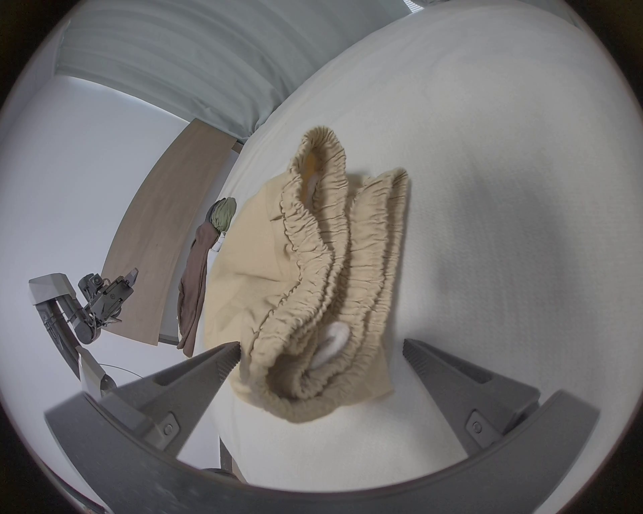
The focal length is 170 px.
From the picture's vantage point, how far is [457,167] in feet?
0.257

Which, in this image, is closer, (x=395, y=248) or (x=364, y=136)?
(x=395, y=248)

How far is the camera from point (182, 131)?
2.779ft

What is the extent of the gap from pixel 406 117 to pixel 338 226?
0.413 feet

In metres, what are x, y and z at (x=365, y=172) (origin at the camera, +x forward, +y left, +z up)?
(0.133, -0.037, 0.071)

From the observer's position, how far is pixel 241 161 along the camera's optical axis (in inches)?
31.95

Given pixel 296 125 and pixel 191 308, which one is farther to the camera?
pixel 191 308

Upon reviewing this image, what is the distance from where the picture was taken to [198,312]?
0.406 m

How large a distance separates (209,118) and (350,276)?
1587 mm

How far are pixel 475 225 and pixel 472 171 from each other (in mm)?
34

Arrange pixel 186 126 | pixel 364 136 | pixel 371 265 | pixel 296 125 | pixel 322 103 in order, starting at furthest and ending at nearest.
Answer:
pixel 186 126, pixel 296 125, pixel 322 103, pixel 364 136, pixel 371 265

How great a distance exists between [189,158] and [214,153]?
190mm

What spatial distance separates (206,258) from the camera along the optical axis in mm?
425

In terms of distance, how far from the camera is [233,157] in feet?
3.626

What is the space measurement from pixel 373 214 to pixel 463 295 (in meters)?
0.060

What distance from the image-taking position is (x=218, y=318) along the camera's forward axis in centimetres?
12.3

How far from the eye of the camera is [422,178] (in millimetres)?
95

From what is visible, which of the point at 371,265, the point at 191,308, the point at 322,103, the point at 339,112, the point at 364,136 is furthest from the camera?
the point at 191,308

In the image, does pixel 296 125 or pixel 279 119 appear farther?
pixel 279 119

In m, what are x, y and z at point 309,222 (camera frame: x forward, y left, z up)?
(0.094, 0.006, 0.019)

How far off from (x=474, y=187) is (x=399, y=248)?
54 mm

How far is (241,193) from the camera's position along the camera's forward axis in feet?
1.564

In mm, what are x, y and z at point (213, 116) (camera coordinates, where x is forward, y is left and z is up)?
(937, 800, 1047)
